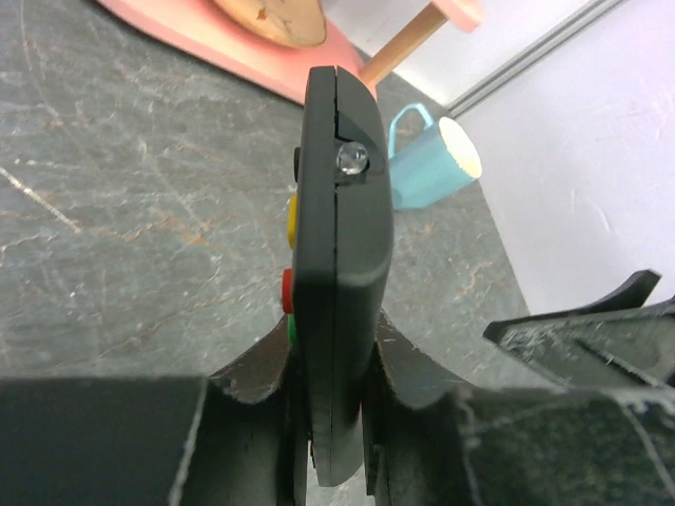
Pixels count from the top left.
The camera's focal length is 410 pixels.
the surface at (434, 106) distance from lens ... 33.1 in
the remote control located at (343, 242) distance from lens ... 2.2 in
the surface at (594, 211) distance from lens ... 28.3 in
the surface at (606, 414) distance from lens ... 1.3 in
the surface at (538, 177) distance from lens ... 31.2 in
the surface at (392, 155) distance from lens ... 20.5 in
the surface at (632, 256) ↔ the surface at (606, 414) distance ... 30.9 in
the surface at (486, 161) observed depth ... 34.2 in
